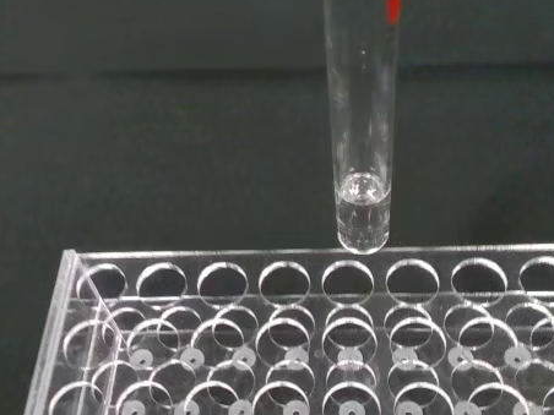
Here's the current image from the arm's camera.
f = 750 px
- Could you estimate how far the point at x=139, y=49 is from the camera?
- about 18.8 inches
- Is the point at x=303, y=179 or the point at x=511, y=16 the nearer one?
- the point at x=303, y=179
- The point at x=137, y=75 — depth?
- about 18.3 inches
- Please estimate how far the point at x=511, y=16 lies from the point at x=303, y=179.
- about 6.9 inches
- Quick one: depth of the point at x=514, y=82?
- about 17.1 inches
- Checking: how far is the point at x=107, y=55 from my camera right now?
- about 18.8 inches
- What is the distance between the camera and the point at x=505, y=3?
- about 18.7 inches
